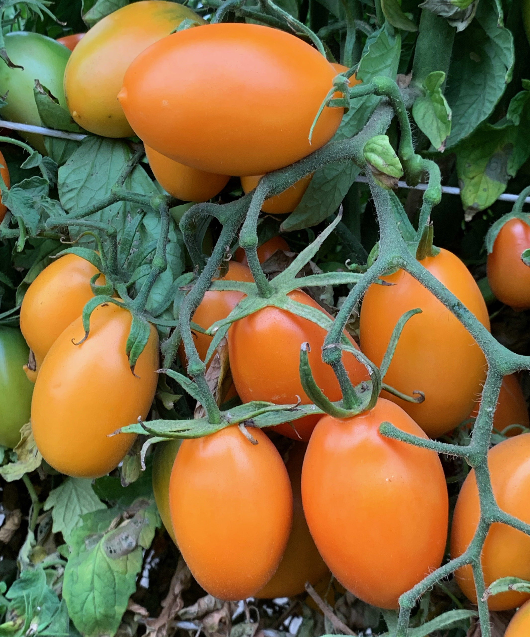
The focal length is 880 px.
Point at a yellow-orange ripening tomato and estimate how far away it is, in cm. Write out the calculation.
Location: (231, 97)
Opposite edges: (120, 93), (342, 109)
Span in the image = √((342 − 120)² + (109 − 93)²) = 223 px
Physical span ≈ 7.1 cm
Distance from the camera = focal length × physical span ÷ span in the image = 880 × 7.1 ÷ 223 = 28.0 cm
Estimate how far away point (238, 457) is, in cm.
29.3
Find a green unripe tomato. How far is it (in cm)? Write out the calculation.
Location: (163, 479)
Opposite edges: (167, 440), (173, 541)
Span in the image = √((173 − 167)² + (541 − 440)²) = 101 px
Physical span ≈ 4.0 cm
Distance from the camera = focal length × physical span ÷ span in the image = 880 × 4.0 ÷ 101 = 34.9 cm
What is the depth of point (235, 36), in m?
0.282
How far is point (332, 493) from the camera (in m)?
0.284
